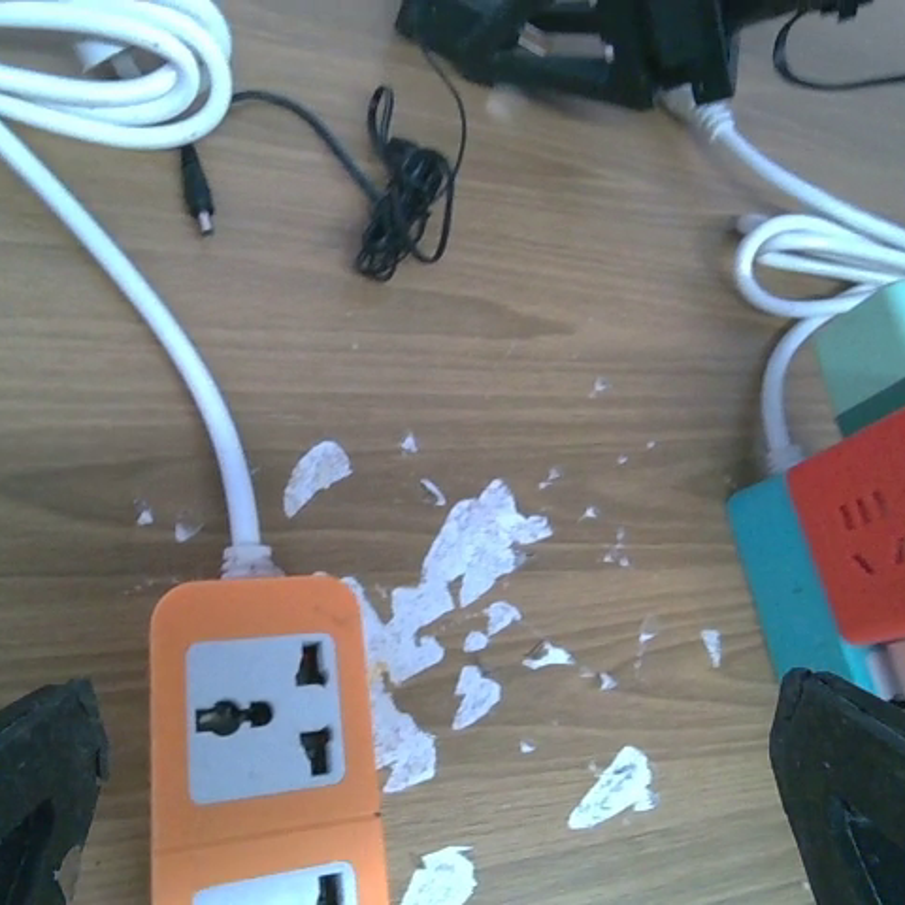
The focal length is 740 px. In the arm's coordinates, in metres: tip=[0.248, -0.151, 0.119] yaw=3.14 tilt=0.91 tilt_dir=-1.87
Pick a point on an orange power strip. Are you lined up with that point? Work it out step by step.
Orange power strip: at (266, 796)
Where the gripper would land if lowered vertically: (310, 751)
Error right in the picture ~ -0.009 m
Error up in the picture ~ -0.009 m
Picture right, in the arm's axes = (cos(yaw), sin(yaw)) = (cos(3.14), sin(3.14)) = (-1.000, 0.002)
Picture up, in the arm's axes = (-sin(yaw), cos(yaw)) = (-0.002, -1.000)
Move = error right * picture right + error up * picture up = -0.009 * (-1.000, 0.002) + (-0.009) * (-0.002, -1.000) = (0.009, 0.009) m
Target = tip + move = (0.248, -0.151) + (0.009, 0.009) = (0.257, -0.142) m
Distance to move = sqrt(0.009**2 + 0.009**2) = 0.013 m
Lined up (within 0.02 m)? 0.013 < 0.02, so yes
